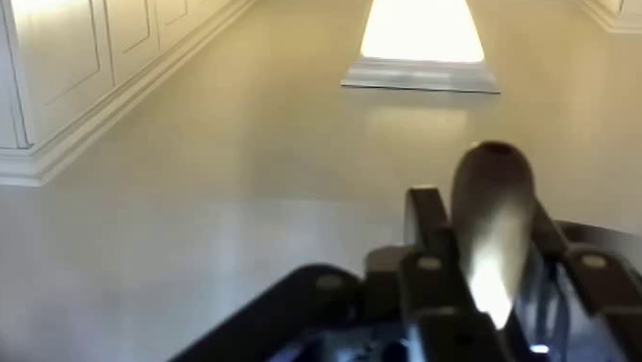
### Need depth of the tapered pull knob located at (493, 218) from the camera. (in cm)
13.8 cm

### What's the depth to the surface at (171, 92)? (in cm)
231.7 cm

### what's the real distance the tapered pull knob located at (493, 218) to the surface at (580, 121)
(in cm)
219.0 cm

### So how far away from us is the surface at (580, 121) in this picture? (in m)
2.173 m

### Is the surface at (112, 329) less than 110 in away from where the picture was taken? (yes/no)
yes

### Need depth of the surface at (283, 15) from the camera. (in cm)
343.3 cm

